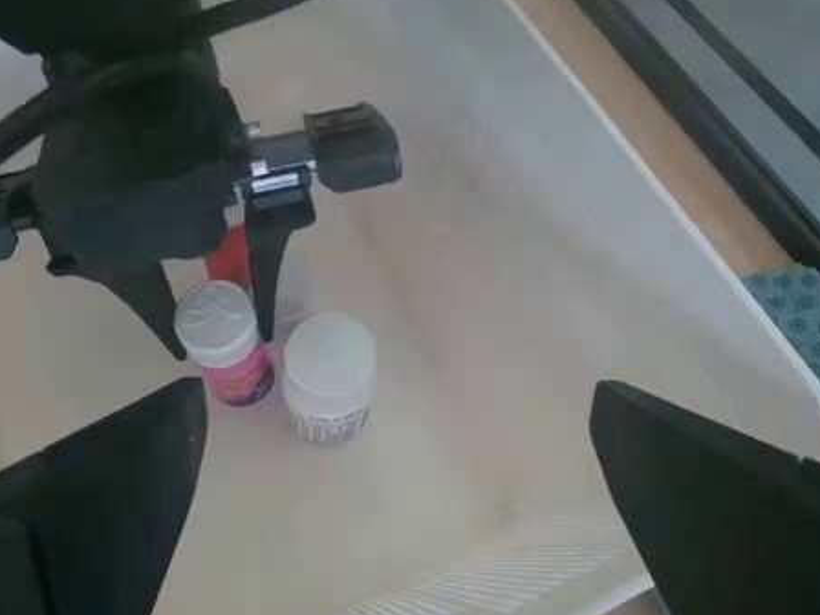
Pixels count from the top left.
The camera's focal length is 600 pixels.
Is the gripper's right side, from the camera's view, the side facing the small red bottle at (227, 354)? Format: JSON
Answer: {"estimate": "no"}
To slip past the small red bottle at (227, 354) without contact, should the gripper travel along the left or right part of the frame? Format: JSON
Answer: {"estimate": "right"}
